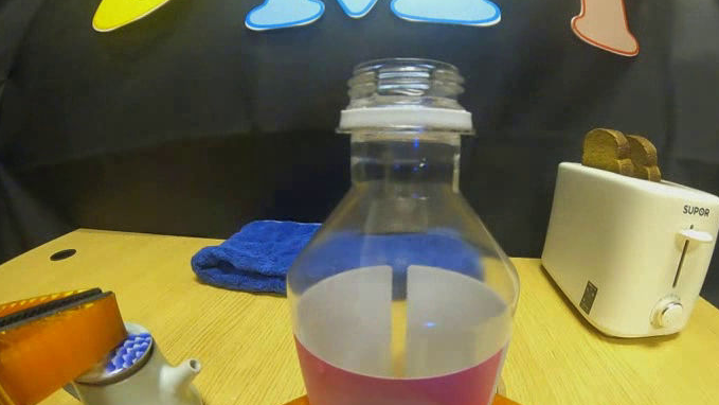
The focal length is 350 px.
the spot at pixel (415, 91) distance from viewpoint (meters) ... 0.07
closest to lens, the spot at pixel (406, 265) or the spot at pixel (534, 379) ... spot at pixel (406, 265)
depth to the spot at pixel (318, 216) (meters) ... 0.45
